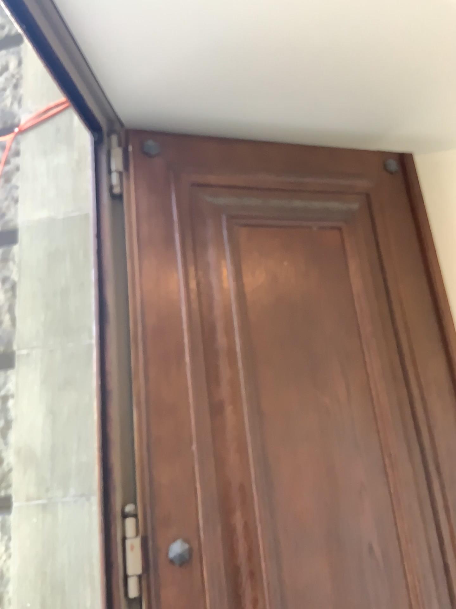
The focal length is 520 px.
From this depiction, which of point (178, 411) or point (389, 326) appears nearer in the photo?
point (178, 411)

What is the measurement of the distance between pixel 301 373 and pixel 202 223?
60cm

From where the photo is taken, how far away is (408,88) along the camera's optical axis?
1.85 m

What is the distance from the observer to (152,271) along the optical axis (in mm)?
1649

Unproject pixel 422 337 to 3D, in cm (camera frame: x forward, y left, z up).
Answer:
(183, -70, -14)

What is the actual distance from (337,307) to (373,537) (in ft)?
2.39

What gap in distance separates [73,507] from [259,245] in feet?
3.42

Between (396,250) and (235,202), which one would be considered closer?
(235,202)

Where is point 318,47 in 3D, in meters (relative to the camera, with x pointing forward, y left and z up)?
(1.62, -0.29, 0.79)

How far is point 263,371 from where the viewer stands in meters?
1.63

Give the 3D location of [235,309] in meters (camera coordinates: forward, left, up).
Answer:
(1.65, -0.03, -0.04)

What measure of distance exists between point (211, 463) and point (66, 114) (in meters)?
1.48

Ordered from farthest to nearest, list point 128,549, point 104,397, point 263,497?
point 104,397 → point 263,497 → point 128,549

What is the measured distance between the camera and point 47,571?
1.60 meters

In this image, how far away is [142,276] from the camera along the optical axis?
1.65m

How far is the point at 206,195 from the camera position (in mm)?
1796

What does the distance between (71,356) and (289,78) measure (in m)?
1.21

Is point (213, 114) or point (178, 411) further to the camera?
point (213, 114)

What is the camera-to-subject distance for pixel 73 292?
186cm

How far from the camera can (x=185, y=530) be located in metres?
1.41

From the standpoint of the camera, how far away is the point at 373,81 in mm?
1791

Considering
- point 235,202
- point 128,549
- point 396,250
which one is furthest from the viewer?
point 396,250

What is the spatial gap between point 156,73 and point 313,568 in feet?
5.17
